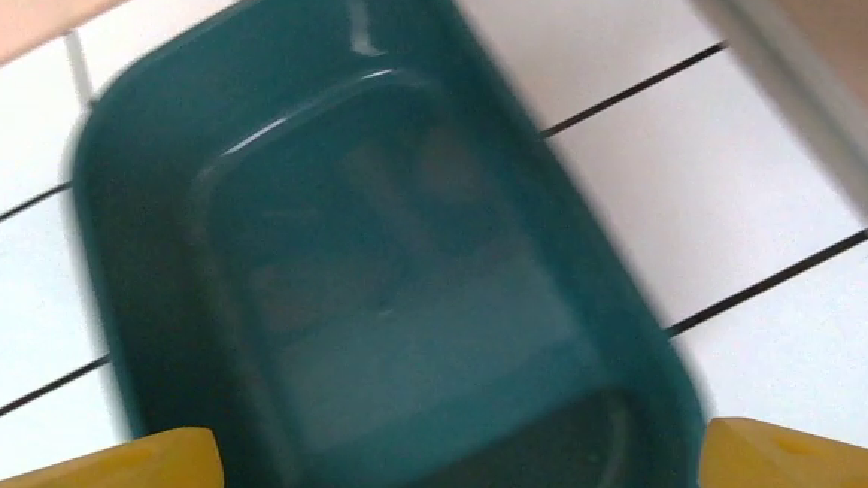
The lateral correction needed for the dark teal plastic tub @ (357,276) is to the left.
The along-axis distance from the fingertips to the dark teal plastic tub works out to 16 cm.
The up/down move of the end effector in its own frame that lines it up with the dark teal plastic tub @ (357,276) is 6 cm down.
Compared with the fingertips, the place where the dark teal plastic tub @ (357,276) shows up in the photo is higher.
